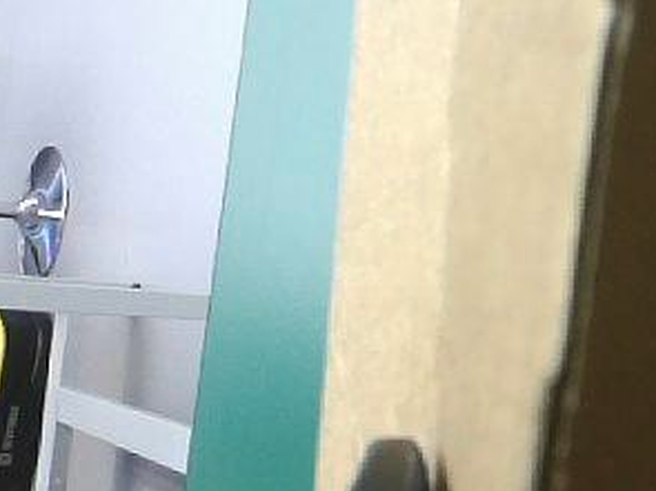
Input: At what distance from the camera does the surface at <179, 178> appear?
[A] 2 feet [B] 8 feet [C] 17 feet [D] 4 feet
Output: B
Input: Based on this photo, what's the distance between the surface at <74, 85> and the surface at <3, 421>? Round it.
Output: 3 feet
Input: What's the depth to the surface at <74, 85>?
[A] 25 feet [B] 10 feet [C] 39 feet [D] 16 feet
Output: B
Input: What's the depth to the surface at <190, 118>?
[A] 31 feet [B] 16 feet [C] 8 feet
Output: C
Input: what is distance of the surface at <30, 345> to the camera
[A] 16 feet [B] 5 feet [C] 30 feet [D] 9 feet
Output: D
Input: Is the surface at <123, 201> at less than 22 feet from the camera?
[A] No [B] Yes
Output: B
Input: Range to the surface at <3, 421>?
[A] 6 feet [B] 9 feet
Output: B
